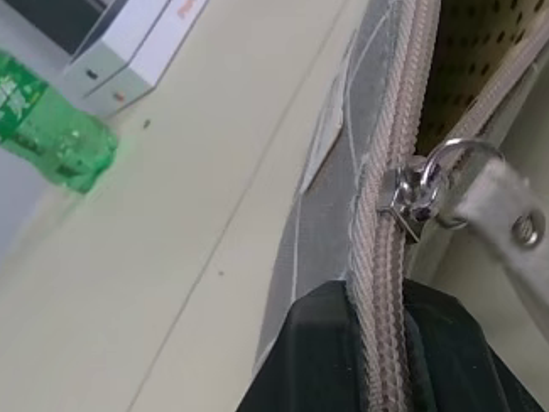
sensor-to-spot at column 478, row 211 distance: 3.1 inches
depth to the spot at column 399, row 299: 3.1 inches
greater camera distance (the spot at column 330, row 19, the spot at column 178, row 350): the spot at column 330, row 19
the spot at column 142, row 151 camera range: 18.1 inches
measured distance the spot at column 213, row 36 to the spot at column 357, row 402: 18.0 inches
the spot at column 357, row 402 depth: 2.6 inches
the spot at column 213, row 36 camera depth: 19.5 inches
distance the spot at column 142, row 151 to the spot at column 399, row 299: 15.6 inches
